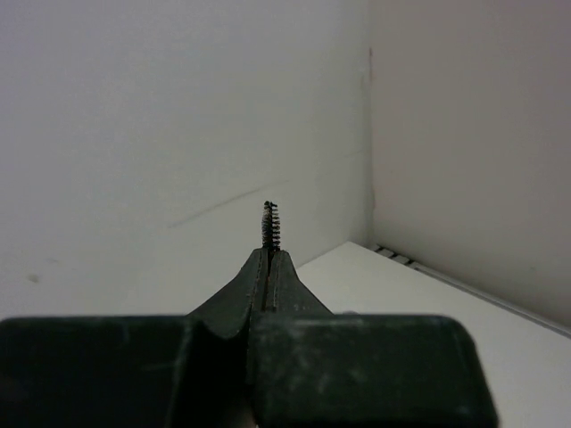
Query: Where along the depth axis is point (23, 139), counting from the camera, in m?
Result: around 0.294 m
Query: What's the as-the-crow-flies distance from point (30, 63) to the small spoolie brush near (271, 223), in m?
Result: around 0.277 m
Query: From where this photo was taken, how far away is the small spoolie brush near (271, 223), in m?
Result: around 0.146 m
Query: Point (119, 78) and point (503, 290): which is further from the camera?
Result: point (503, 290)
Query: Tell which is farther away: point (512, 190) or point (55, 116).
Result: point (512, 190)
Query: Work out how far point (349, 194) is from the camera's viewpoint. I need it in m.
Result: around 0.575 m
Query: I'd like to know the distance between point (55, 116) and point (23, 139). I need it in m.
Result: around 0.032 m
